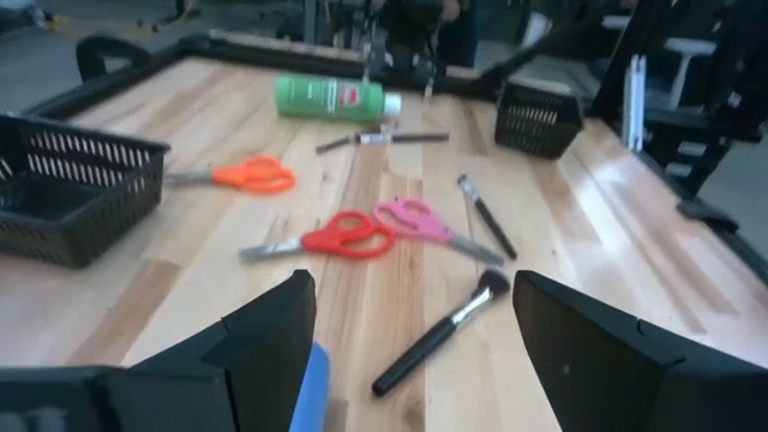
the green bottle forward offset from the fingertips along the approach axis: 418mm
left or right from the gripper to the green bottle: Left
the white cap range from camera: 519mm
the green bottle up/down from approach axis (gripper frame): 34mm up
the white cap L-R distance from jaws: 3mm to the left
